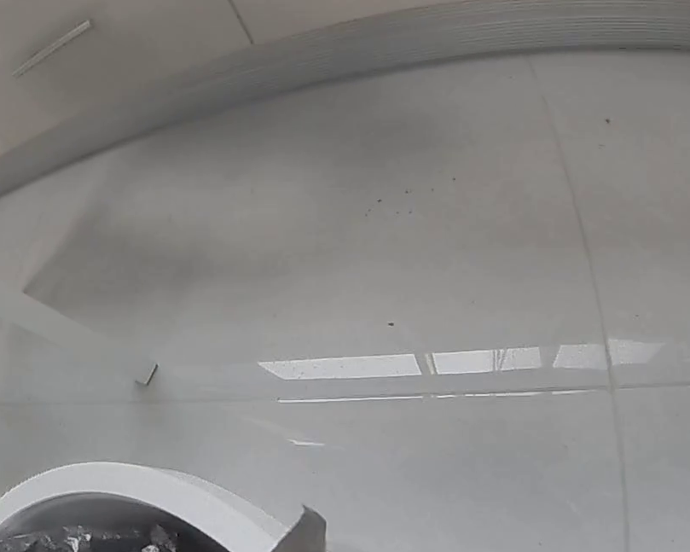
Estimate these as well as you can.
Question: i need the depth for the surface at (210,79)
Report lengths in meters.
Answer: 0.629

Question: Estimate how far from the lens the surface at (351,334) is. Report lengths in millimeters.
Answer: 405

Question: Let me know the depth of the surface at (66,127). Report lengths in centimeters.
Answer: 67.8

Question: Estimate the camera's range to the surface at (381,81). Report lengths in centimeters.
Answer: 59.7

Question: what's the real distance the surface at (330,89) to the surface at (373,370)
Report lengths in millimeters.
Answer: 423

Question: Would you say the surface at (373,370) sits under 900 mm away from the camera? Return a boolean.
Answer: true

